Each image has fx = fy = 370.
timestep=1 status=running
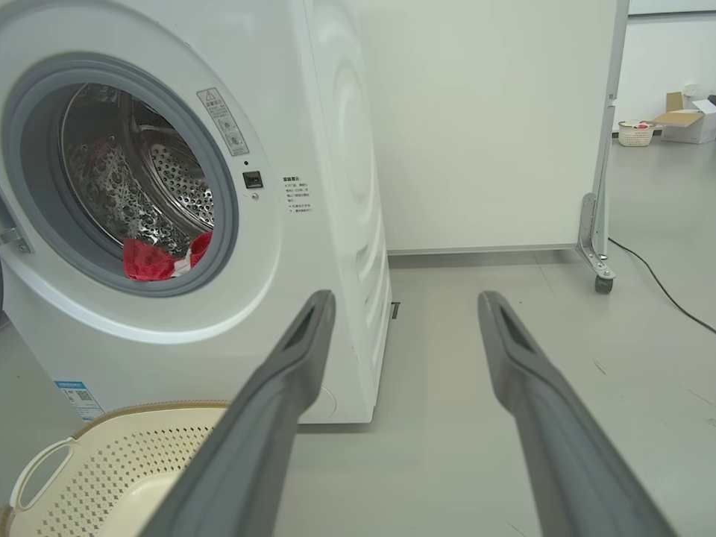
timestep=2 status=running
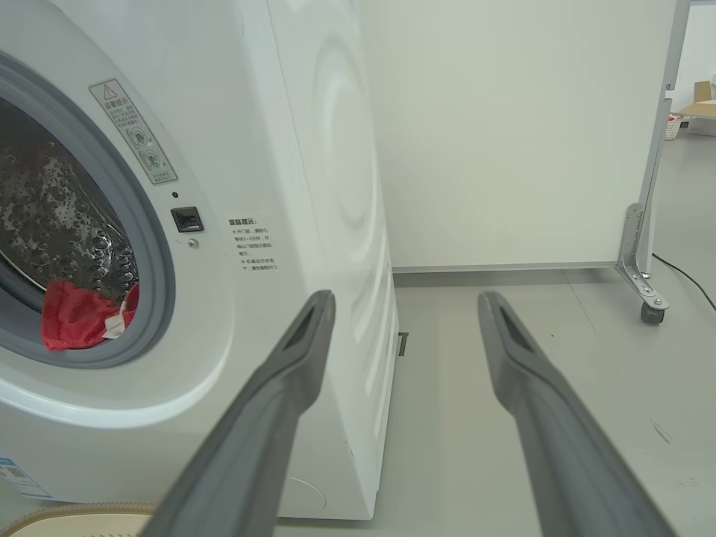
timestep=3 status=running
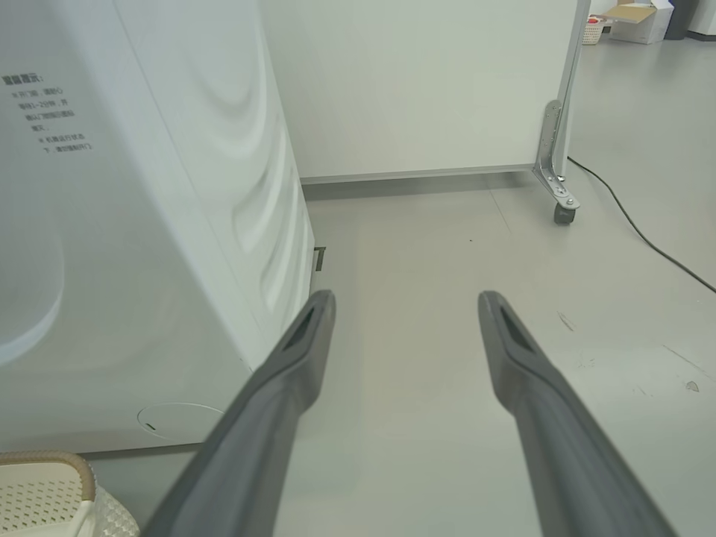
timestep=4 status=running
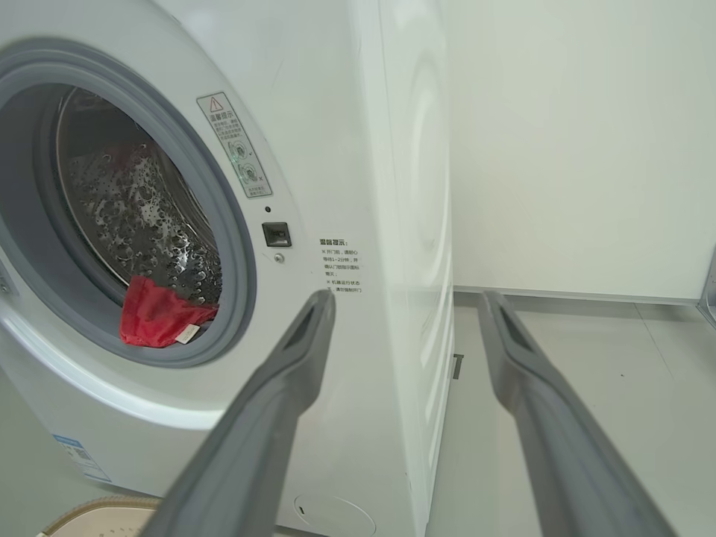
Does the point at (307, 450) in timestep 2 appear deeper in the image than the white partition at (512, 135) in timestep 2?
no
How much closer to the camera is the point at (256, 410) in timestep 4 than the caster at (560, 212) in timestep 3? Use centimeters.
72.7
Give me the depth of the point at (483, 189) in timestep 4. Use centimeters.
81.1
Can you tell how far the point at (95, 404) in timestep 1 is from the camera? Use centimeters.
70.7
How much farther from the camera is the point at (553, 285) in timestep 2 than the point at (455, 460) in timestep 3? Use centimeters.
49.7
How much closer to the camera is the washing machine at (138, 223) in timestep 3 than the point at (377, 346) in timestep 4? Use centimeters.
4.7
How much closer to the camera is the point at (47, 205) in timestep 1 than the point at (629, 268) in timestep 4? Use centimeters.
22.9
